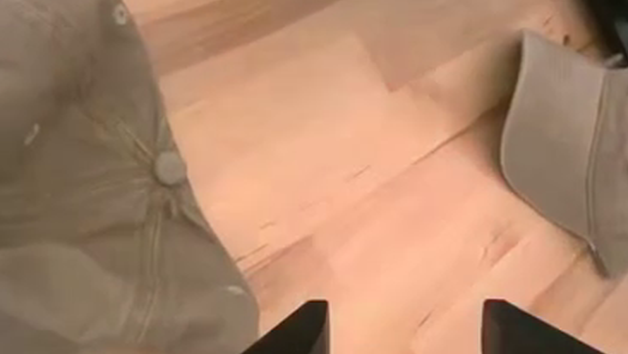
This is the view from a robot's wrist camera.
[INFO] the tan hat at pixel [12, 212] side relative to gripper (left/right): Left
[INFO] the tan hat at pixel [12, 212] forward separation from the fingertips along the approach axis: 13.0 centimetres
